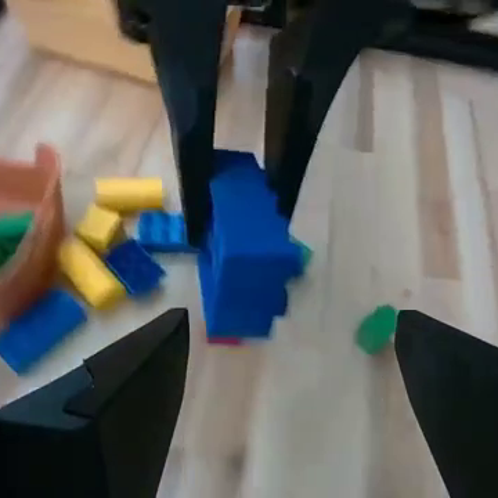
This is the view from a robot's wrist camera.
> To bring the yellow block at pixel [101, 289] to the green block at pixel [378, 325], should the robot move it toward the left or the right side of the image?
right
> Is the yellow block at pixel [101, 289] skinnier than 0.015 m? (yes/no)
no
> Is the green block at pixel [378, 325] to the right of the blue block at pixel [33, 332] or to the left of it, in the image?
right
